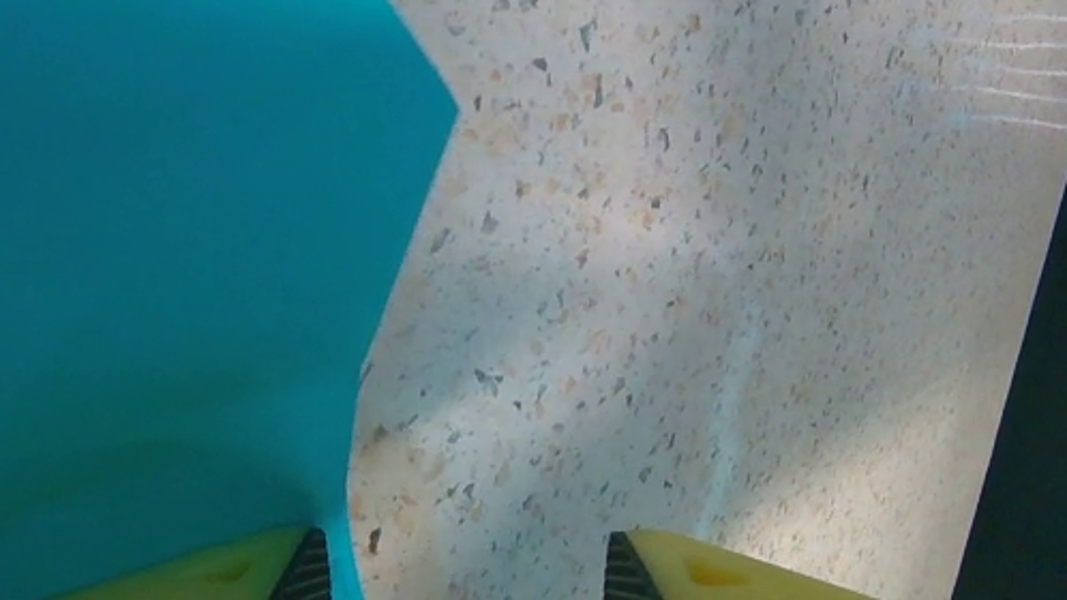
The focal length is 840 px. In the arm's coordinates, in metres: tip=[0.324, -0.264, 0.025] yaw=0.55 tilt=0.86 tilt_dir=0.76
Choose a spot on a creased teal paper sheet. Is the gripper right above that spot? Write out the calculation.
Creased teal paper sheet: pixel (108, 127)
Where the gripper would land: (366, 509)
Error right in the picture ~ -0.027 m
Error up in the picture ~ 0.051 m
Picture right, in the arm's axes = (cos(yaw), sin(yaw)) = (cos(0.55), sin(0.55)) = (0.853, 0.523)
Picture up, in the arm's axes = (-sin(yaw), cos(yaw)) = (-0.523, 0.853)
Move = error right * picture right + error up * picture up = -0.027 * (0.853, 0.523) + 0.051 * (-0.523, 0.853) = (-0.050, 0.029) m
New position = tip + move = (0.324, -0.264) + (-0.050, 0.029) = (0.274, -0.235) m
Length of the move = sqrt((-0.050)**2 + 0.029**2) = 0.058 m
Lined up (within 0.02 m)? 0.058 >= 0.02, so no
